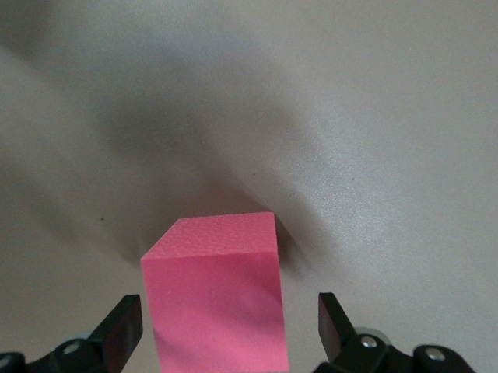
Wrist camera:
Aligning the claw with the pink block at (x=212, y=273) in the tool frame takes 0.5 centimetres left and 3.0 centimetres up.
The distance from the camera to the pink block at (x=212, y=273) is 12.0 centimetres.
